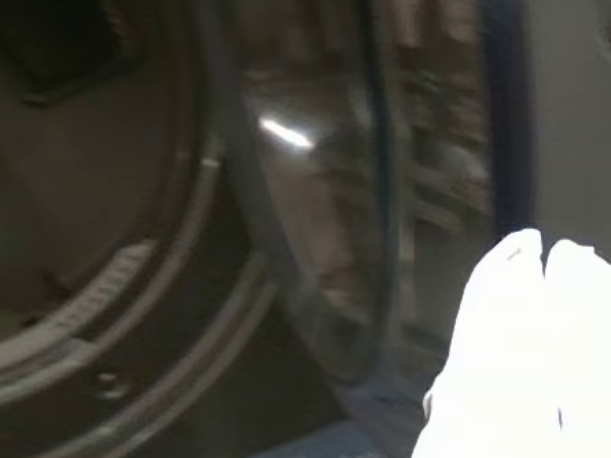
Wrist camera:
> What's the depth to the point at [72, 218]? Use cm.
63.1 centimetres
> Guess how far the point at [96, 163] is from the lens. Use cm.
63.0 centimetres
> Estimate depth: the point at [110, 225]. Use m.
0.639 metres
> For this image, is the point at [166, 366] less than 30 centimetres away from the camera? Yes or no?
No
